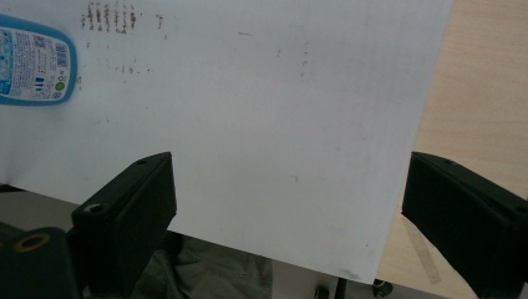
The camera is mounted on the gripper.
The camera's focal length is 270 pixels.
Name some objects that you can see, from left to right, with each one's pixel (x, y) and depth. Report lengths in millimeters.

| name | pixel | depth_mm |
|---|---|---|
| blue plastic bottle | [37, 62] | 277 |
| gray fabric | [201, 269] | 446 |
| white paper sheet | [289, 127] | 280 |

